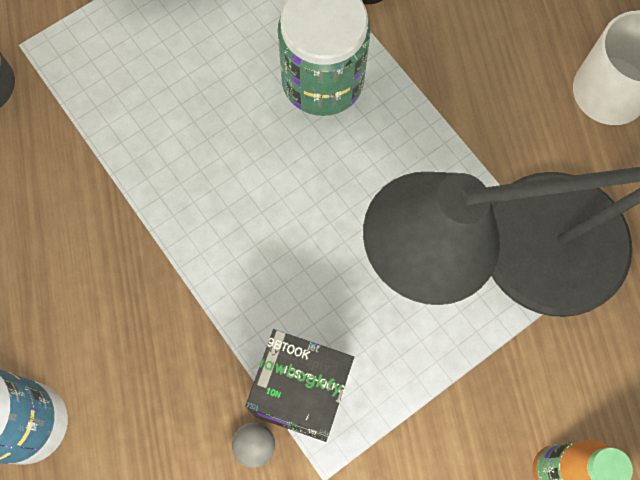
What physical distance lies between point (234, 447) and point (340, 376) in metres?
0.14

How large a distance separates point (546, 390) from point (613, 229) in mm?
174

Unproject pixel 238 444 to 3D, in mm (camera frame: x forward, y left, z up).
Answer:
(719, 73, -184)

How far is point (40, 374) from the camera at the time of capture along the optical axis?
77.0 centimetres

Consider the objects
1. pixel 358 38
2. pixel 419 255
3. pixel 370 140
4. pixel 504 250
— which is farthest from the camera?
pixel 370 140

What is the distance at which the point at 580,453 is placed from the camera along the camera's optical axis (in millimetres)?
642

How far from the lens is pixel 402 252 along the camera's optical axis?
24.61 inches

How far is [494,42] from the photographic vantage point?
2.878ft

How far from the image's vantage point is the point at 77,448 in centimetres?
75.1

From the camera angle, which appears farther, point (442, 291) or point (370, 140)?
point (370, 140)

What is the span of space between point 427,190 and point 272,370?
0.19 m

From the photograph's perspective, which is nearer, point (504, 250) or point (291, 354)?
point (291, 354)

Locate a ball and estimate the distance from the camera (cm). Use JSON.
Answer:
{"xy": [253, 445], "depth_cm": 71.5}

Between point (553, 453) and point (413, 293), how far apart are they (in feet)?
0.65

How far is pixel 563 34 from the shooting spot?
2.890 ft

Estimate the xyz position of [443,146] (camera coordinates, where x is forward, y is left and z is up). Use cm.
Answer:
(84.1, -13.0, 9.8)

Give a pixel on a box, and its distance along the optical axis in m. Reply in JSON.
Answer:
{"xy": [299, 385], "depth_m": 0.644}

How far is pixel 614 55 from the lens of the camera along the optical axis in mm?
864

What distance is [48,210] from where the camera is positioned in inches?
32.20
